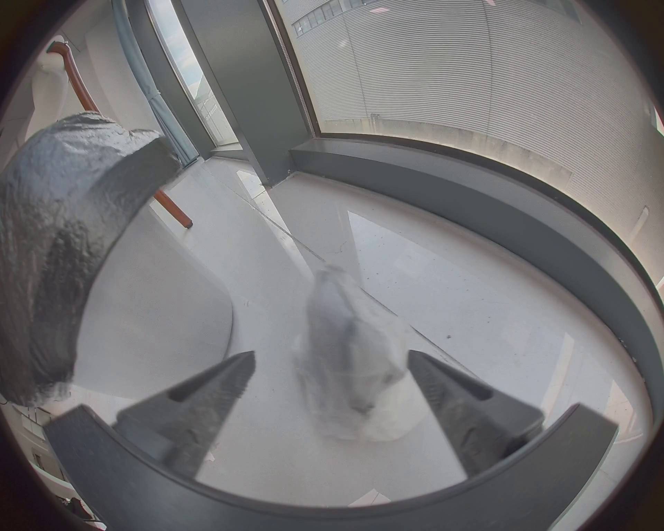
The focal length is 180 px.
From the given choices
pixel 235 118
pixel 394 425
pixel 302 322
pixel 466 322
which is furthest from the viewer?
pixel 235 118

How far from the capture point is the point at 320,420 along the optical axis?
11.1 centimetres

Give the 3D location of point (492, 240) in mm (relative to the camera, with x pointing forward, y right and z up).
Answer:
(156, 180, 28)

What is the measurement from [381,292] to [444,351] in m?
0.074

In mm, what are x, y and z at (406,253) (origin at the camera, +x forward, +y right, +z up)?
(179, 80, 12)

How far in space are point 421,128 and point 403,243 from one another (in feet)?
0.595

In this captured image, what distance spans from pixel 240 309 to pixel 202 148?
1.680 meters

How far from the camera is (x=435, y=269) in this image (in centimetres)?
15.9

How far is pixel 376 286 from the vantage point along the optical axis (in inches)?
6.60

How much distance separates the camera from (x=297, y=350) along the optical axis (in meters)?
0.151

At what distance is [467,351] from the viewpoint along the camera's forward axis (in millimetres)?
110

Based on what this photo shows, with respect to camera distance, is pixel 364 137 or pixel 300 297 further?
pixel 364 137

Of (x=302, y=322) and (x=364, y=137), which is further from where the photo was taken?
(x=364, y=137)

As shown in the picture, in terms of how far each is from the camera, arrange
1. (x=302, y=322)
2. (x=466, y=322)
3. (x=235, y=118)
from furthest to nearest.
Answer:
(x=235, y=118), (x=302, y=322), (x=466, y=322)

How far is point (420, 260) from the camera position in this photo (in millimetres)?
170

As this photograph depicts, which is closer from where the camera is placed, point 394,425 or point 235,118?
point 394,425

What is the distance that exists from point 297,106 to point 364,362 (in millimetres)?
453

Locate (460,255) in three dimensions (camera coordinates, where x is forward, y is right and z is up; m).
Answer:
(0.159, 0.133, 0.010)

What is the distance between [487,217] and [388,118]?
0.213m

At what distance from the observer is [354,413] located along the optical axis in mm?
109

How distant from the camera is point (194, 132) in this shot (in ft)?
3.356

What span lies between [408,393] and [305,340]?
95 mm

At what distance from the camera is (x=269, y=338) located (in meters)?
0.164
